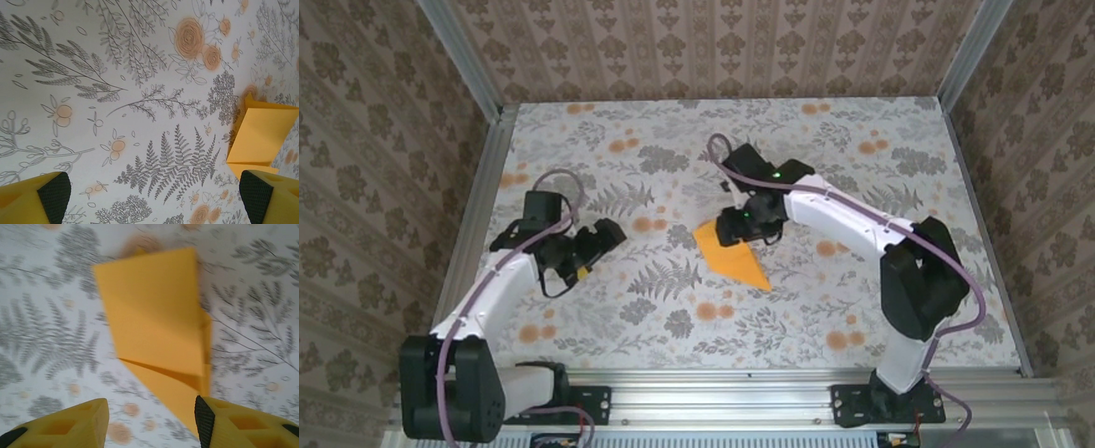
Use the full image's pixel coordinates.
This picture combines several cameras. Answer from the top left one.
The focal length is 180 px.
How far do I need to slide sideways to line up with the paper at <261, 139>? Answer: About 0.163 m right, I think.
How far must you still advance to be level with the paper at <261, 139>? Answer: Still 0.156 m.
